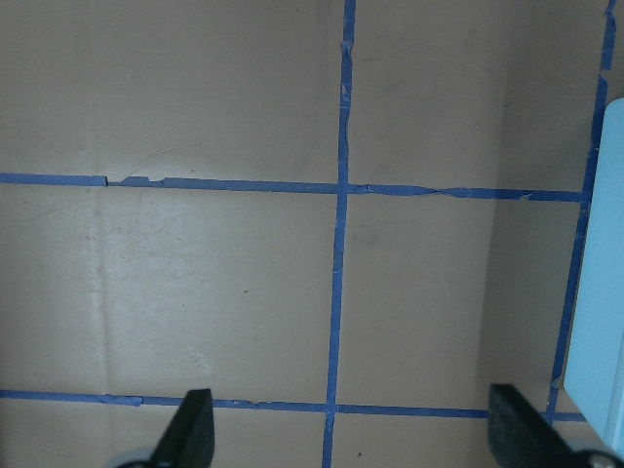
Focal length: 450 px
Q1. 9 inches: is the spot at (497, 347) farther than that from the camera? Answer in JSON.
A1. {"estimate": true}

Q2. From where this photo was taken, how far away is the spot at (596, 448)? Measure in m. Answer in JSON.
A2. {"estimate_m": 0.499}

